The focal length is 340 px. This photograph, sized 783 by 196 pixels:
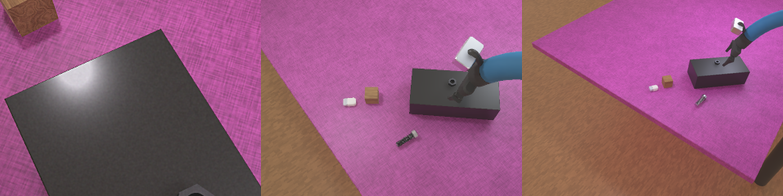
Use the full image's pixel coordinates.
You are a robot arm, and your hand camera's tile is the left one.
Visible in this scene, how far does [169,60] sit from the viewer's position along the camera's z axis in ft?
0.737

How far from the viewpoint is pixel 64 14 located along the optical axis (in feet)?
1.087

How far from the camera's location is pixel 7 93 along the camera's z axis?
0.299 meters

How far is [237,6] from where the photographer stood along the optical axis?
333 millimetres

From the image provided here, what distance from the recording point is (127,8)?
1.094 feet

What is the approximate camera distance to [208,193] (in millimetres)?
179

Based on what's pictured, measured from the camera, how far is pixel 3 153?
0.908ft

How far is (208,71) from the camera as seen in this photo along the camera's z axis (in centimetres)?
30.5

